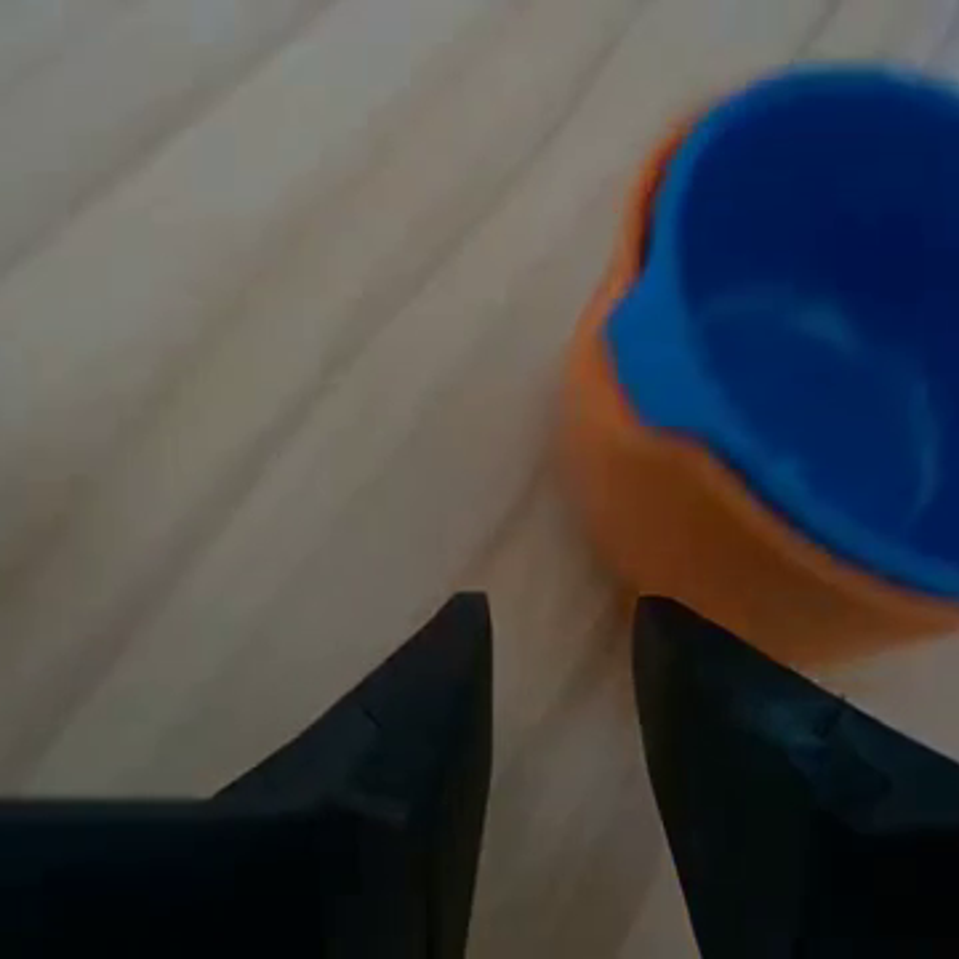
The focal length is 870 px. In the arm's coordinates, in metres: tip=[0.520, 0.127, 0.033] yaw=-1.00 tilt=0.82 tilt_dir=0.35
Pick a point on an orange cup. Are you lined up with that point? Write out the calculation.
Orange cup: at (704, 520)
Going straight down, the gripper lands at: (512, 695)
Error right in the picture ~ 0.015 m
Error up in the picture ~ 0.013 m
Picture right, in the arm's axes = (cos(yaw), sin(yaw)) = (cos(-1.00), sin(-1.00)) = (0.540, -0.841)
Picture up, in the arm's axes = (-sin(yaw), cos(yaw)) = (0.841, 0.540)
Move = error right * picture right + error up * picture up = 0.015 * (0.540, -0.841) + 0.013 * (0.841, 0.540) = (0.019, -0.006) m
Goal = tip + move = (0.520, 0.127) + (0.019, -0.006) = (0.539, 0.121) m
Length of the move = sqrt(0.019**2 + (-0.006)**2) = 0.01992 m
Lined up (within 0.02 m)? 0.01992 < 0.02, so yes
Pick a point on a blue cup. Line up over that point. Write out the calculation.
Blue cup: at (917, 374)
Going straight down, the gripper lands at: (512, 695)
Error right in the picture ~ 0.065 m
Error up in the picture ~ 0.051 m
Picture right, in the arm's axes = (cos(yaw), sin(yaw)) = (cos(-1.00), sin(-1.00)) = (0.540, -0.841)
Picture up, in the arm's axes = (-sin(yaw), cos(yaw)) = (0.841, 0.540)
Move = error right * picture right + error up * picture up = 0.065 * (0.540, -0.841) + 0.051 * (0.841, 0.540) = (0.078, -0.027) m
Goal = tip + move = (0.520, 0.127) + (0.078, -0.027) = (0.598, 0.100) m
Length of the move = sqrt(0.078**2 + (-0.027)**2) = 0.083 m
Already lined up (within 0.02 m)? 0.083 >= 0.02, so no
